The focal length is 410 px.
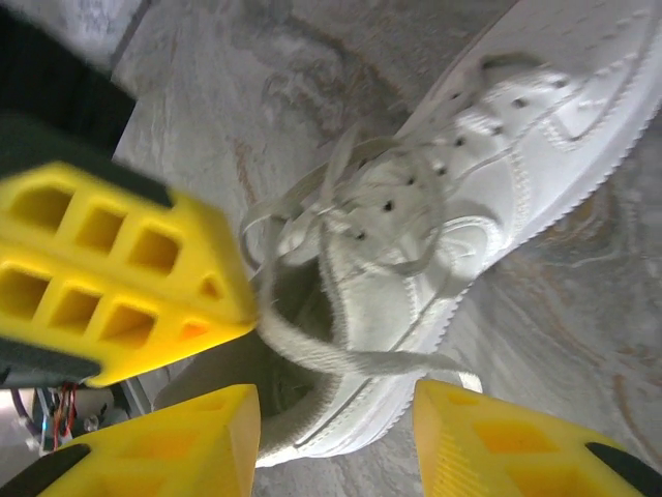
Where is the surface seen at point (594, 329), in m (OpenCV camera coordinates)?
(0.117, 0.036, 0.178)

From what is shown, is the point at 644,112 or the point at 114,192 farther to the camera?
the point at 644,112

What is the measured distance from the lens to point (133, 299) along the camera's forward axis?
93 mm

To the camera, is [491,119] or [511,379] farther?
[511,379]

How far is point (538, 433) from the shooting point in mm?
67

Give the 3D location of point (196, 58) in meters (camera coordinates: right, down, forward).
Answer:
(-0.143, -0.200, 0.421)

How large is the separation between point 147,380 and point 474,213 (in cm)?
31.5

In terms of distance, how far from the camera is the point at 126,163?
453mm

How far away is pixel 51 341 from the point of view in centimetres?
8.9

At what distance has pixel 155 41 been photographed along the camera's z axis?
18.97 inches

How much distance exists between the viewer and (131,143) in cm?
45.7

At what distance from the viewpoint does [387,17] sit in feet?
0.94

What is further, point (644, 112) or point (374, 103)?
point (374, 103)

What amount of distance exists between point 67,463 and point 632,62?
201 mm

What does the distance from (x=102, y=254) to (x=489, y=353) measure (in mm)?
177

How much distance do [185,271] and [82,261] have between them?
0.02 m

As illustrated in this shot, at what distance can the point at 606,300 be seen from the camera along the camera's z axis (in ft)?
0.58
